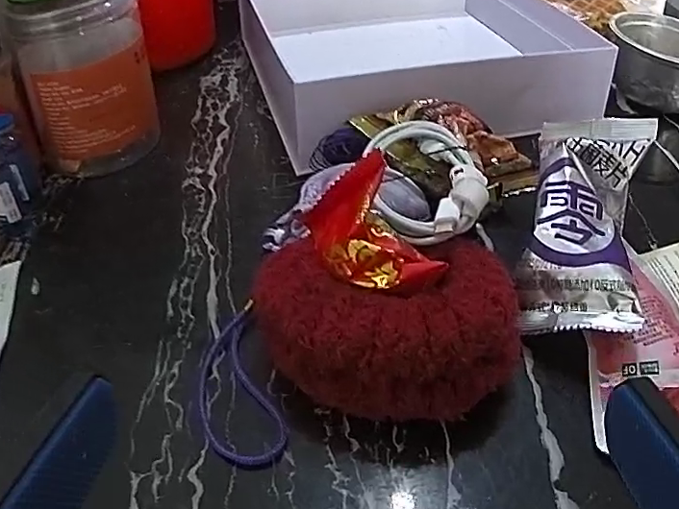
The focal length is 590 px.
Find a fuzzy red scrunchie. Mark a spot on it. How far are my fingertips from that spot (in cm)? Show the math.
Where the fingertips would meet: at (354, 358), depth ≈ 13.1 cm
Fuzzy red scrunchie: at (361, 351), depth ≈ 19.2 cm
Forward = object depth - fingertip depth = 19.2 - 13.1 = 6.1 cm
Right of the fingertips ≈ 0.2 cm
Down from the fingertips ≈ 1.4 cm
Total distance = √(forward² + right² + down²) = √(6.1² + 0.2² + 1.4²) = 6.3 cm
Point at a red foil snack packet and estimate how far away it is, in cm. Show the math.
Location: (361, 251)
Edge pixels: (336, 181), (403, 294)
Size in pixels = √((403 - 336)² + (294 - 181)²) = 131 px
True size ≈ 5.0 cm
Depth = focal length · true size / size in pixels = 590 · 5.0 / 131 = 22.5 cm
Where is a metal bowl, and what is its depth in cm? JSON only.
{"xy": [666, 60], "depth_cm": 36.5}
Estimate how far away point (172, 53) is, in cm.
44.7
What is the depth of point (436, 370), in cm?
18.8
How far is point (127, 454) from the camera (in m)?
0.200
